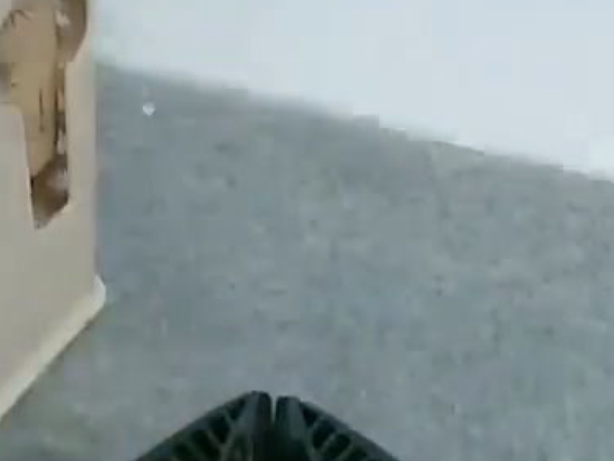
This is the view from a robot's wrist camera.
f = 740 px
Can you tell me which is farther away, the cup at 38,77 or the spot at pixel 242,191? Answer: The spot at pixel 242,191
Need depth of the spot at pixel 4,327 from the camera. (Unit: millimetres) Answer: 235 millimetres
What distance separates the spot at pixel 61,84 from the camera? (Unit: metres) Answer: 0.222 metres
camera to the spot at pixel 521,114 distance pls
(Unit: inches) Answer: 17.3 inches
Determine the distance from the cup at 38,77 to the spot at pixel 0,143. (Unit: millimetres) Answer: 22 millimetres
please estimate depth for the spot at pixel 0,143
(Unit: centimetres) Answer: 20.1 centimetres
